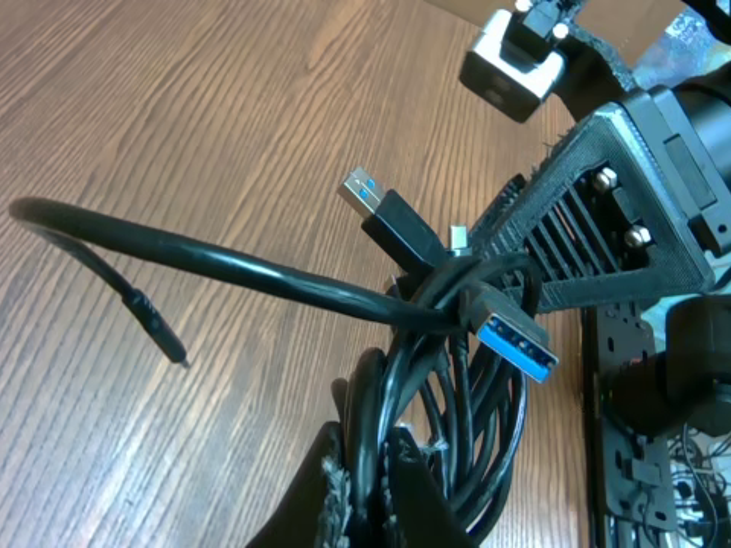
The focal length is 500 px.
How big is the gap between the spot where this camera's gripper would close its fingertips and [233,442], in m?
0.290

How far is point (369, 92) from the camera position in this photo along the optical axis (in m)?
0.593

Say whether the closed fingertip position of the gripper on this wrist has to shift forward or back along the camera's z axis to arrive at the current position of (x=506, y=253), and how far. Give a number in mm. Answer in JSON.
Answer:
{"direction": "forward", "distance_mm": 71}

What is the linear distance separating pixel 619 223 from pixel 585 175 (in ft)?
0.063

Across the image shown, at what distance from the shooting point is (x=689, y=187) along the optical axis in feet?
0.541

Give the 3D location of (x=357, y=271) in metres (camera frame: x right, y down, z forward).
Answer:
(-0.008, -0.002, 0.460)

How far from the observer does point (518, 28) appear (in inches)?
7.87

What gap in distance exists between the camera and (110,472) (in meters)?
0.323

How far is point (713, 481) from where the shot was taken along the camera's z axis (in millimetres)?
1466

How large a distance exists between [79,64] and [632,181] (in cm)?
51.4

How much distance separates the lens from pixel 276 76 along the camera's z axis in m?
0.556

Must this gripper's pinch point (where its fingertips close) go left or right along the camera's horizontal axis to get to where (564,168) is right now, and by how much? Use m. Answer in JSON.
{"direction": "right", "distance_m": 0.064}

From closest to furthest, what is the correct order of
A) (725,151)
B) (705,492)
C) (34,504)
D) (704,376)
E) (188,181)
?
(725,151), (34,504), (704,376), (188,181), (705,492)

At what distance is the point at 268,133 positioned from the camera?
0.511 meters

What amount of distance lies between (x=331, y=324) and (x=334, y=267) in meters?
0.058

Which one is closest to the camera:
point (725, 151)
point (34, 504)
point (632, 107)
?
point (632, 107)

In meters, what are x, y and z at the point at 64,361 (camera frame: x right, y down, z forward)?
(-0.210, 0.061, 0.347)

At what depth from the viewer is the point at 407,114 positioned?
59.3cm

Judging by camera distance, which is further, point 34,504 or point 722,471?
point 722,471

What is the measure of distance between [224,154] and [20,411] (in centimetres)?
27.3

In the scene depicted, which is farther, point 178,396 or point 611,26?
point 611,26

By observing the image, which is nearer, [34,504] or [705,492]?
[34,504]

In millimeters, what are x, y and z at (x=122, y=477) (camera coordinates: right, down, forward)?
(-158, 133, 324)

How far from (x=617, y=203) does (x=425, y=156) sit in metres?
0.424

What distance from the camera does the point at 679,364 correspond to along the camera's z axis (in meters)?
0.350

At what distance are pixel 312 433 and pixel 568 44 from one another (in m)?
0.303

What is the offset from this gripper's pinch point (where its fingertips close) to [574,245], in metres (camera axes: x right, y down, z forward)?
(0.072, -0.044, 0.076)
